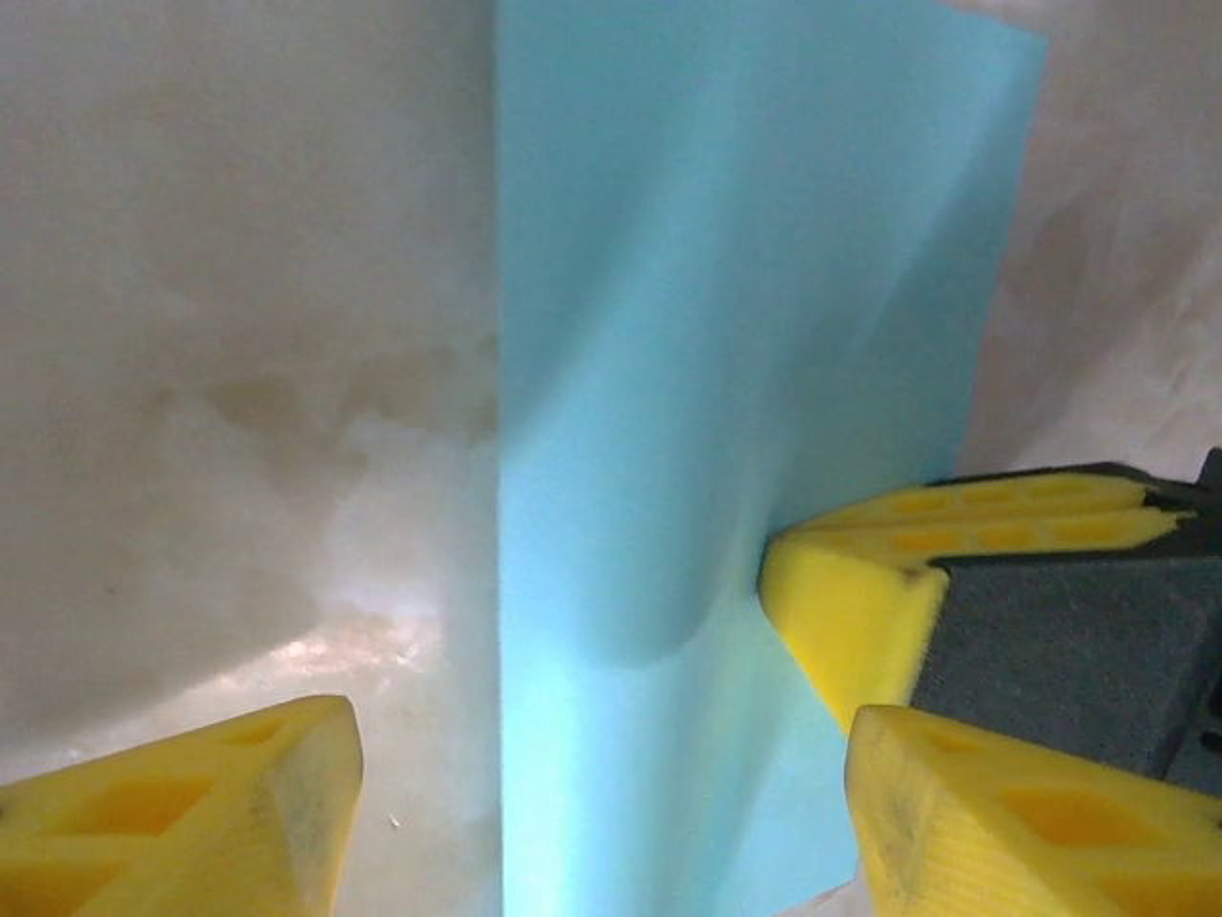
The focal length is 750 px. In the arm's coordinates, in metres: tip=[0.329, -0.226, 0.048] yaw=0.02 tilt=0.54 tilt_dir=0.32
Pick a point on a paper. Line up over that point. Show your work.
Paper: at (726, 287)
Spot straight below the gripper: (501, 621)
Gap right in the image ≈ 0.040 m
Gap up in the image ≈ 0.052 m
Image right, in the arm's axes = (cos(yaw), sin(yaw)) = (cos(0.02), sin(0.02)) = (1.000, 0.020)
Image up, in the arm's axes = (-sin(yaw), cos(yaw)) = (-0.020, 1.000)
Move = gap right * image right + gap up * image up = 0.040 * (1.000, 0.020) + 0.052 * (-0.020, 1.000) = (0.039, 0.053) m
Target = tip + move = (0.329, -0.226) + (0.039, 0.053) = (0.368, -0.173) m
Length of the move = sqrt(0.039^2 + 0.053^2) = 0.066 m
Lined up before moving (within 0.02 m)? 0.066 >= 0.02, so no
